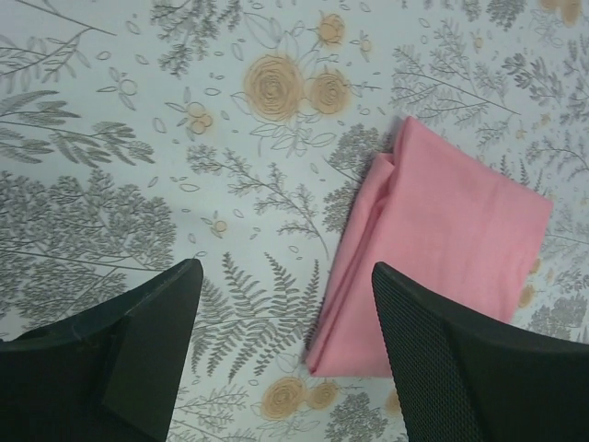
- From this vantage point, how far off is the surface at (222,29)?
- 20.2 centimeters
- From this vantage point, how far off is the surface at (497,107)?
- 32.4 centimeters
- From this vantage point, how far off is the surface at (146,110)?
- 19.5 centimeters
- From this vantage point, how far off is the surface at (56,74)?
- 17.3 centimeters
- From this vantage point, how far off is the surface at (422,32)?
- 26.6 centimeters
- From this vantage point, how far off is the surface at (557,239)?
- 43.5 centimeters
